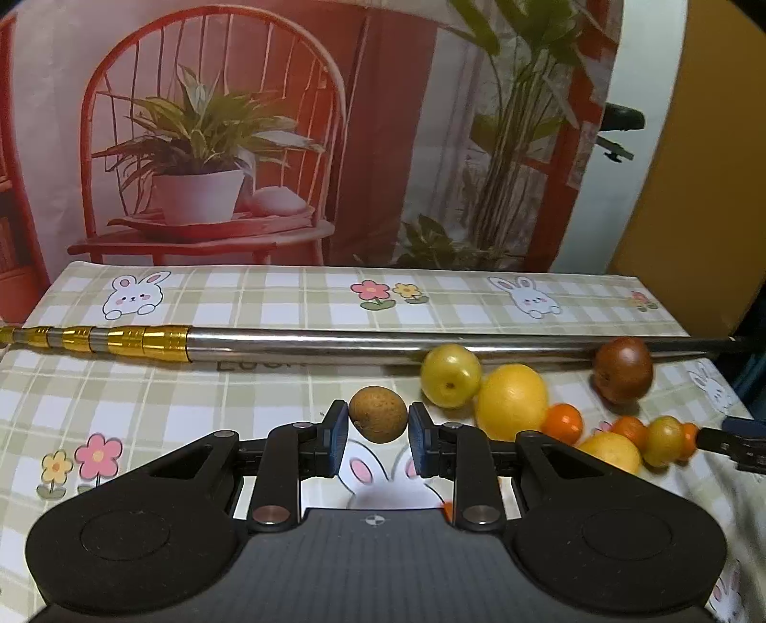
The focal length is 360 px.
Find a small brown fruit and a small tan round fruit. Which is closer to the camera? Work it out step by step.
Small brown fruit: pixel (623, 371), depth ≈ 26.7 cm
Small tan round fruit: pixel (376, 409), depth ≈ 14.8 cm
Compare the depths: 14.8 < 26.7
Answer: small tan round fruit
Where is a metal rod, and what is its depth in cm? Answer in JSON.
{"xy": [166, 342], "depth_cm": 24.6}
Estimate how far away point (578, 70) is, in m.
0.449
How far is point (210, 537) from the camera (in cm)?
5.0
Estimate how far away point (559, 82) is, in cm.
46.3
